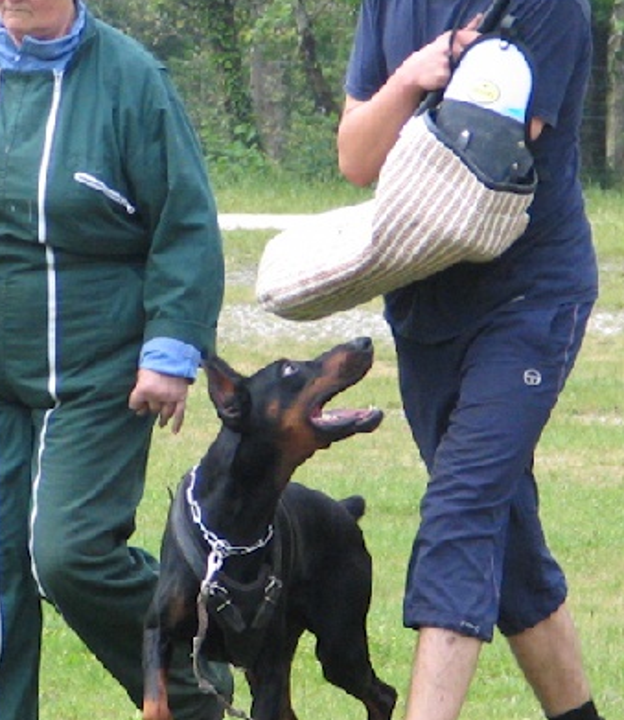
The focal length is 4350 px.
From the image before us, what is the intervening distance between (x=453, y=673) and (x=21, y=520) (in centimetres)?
150

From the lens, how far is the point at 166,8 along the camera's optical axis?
2685 inches

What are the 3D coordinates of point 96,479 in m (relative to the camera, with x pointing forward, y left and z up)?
(10.07, 0.50, -0.28)

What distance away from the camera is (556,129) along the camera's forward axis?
9.46 metres

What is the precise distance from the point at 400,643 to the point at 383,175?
614cm

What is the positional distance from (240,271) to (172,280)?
26746 mm

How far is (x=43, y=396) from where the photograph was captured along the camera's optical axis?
10165 mm

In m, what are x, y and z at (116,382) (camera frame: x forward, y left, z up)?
(10.15, 0.46, -0.05)

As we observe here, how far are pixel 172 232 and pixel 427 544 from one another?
123 cm

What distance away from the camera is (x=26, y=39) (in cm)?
1011

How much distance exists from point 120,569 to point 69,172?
3.15 feet

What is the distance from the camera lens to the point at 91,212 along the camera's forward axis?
32.9 ft

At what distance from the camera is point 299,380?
997cm

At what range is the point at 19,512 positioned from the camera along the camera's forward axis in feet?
33.8

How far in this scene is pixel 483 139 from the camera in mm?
8871

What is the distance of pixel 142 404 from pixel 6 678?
2.78ft

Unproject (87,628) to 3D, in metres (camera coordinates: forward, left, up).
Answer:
(10.42, 0.54, -0.64)

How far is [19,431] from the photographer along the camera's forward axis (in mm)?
10336
